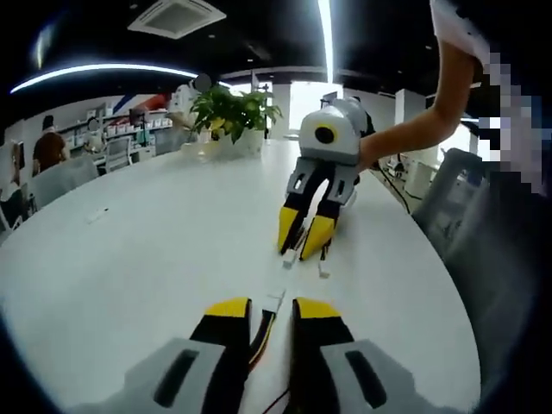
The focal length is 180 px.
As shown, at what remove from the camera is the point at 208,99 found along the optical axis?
600 mm

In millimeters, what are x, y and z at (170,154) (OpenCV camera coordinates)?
(-661, -368, 968)

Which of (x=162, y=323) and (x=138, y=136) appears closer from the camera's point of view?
(x=162, y=323)

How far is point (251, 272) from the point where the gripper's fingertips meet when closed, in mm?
46

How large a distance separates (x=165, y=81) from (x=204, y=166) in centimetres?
618.0

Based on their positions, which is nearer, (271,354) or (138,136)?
(271,354)

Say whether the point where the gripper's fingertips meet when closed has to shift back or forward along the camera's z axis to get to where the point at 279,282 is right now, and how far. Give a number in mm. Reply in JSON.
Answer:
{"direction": "forward", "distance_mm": 31}

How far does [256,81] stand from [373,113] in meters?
4.347

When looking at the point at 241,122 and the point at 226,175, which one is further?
the point at 241,122

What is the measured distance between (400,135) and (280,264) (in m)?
0.293

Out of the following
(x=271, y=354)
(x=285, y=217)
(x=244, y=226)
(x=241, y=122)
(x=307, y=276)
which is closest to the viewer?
(x=271, y=354)

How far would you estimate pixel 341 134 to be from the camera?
0.181 m

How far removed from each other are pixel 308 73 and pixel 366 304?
611.3 centimetres

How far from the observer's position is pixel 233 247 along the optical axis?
198 millimetres

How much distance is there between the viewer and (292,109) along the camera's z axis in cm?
501.4

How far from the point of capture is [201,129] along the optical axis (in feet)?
2.261

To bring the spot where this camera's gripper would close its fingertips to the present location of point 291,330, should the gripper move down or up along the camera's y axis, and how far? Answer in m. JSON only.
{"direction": "down", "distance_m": 0.034}

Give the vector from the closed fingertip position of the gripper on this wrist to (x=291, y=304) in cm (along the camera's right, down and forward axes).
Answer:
(1.5, 2.3, 1.0)

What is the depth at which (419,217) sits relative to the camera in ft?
0.885

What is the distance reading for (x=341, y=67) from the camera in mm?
3405

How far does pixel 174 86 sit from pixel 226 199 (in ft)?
21.913

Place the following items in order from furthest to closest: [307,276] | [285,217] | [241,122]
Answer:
[241,122]
[285,217]
[307,276]

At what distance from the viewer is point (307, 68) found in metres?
3.910

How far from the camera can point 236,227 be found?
23.9 centimetres

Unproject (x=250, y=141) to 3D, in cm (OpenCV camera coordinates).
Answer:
(-9.9, -28.3, 68.1)

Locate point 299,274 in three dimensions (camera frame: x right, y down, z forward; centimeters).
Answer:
(2.3, 5.8, 16.5)

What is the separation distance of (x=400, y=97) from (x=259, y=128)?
17.374 ft
